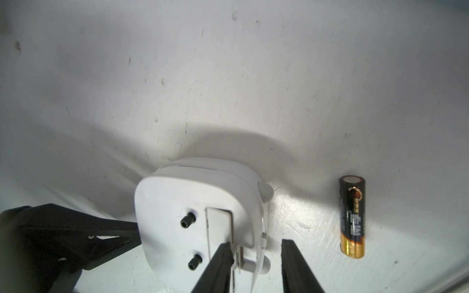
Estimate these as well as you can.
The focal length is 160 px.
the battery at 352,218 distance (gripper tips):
0.07 m.
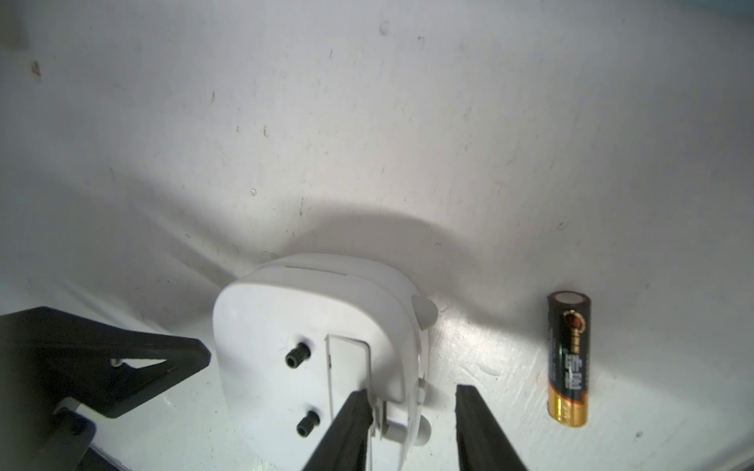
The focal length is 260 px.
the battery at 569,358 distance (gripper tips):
0.07 m.
